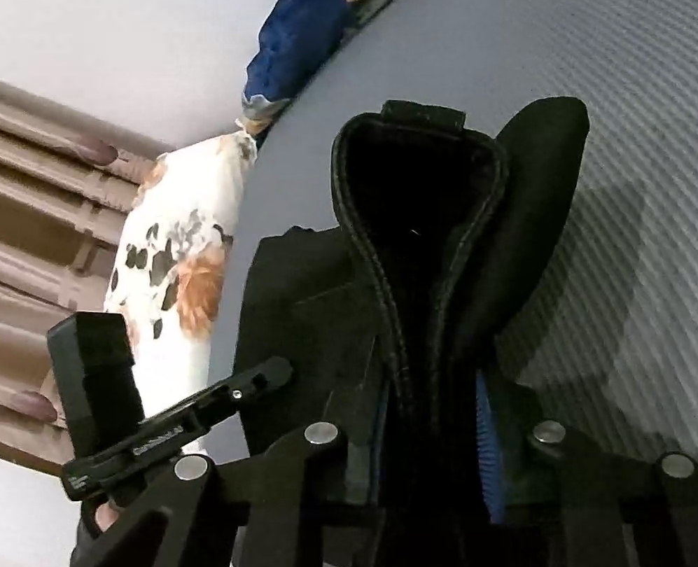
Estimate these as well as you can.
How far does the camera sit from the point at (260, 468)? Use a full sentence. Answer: Seen from the camera, the point at (260, 468) lies at a depth of 0.078 m.
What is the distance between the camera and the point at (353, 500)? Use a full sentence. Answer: The distance between the camera and the point at (353, 500) comes out to 0.071 m.
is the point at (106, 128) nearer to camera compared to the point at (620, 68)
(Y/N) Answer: N
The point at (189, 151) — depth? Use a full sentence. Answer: The distance between the lens and the point at (189, 151) is 0.864 m.
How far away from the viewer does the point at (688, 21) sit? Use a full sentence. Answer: As far as I can tell, the point at (688, 21) is 0.122 m from the camera.
